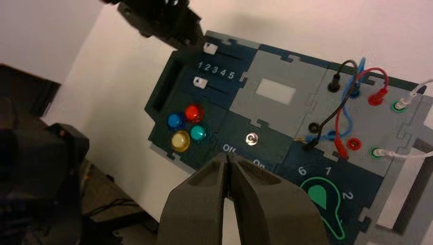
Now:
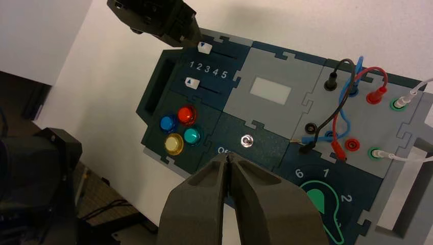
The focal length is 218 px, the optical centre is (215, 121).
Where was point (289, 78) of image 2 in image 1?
[294, 80]
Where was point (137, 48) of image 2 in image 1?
[146, 50]
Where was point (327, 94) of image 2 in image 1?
[330, 95]
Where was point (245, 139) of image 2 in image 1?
[250, 137]
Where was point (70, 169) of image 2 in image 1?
[77, 163]
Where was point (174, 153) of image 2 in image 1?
[180, 149]
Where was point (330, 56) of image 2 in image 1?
[333, 61]
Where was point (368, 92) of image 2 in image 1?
[370, 93]
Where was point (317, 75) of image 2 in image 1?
[321, 78]
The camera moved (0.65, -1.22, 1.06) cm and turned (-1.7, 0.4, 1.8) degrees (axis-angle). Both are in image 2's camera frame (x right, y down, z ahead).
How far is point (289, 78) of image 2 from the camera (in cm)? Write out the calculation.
Match in image 1: (294, 80)
Lens distortion: small
Without the rotation = (294, 80) rotated by (1.7, -0.4, -1.8) degrees = (291, 71)
Parallax in y = 71 − 78 = -7 px, too small to triangulate
Depth by eye ≈ 27.6 cm
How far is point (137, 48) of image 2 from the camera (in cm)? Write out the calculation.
Match in image 1: (146, 50)
Lens distortion: small
Without the rotation = (146, 50) rotated by (1.7, -0.4, -1.8) degrees = (141, 45)
Parallax in x = 141 − 137 = 4 px, too small to triangulate
Depth by eye ≈ 51.1 cm
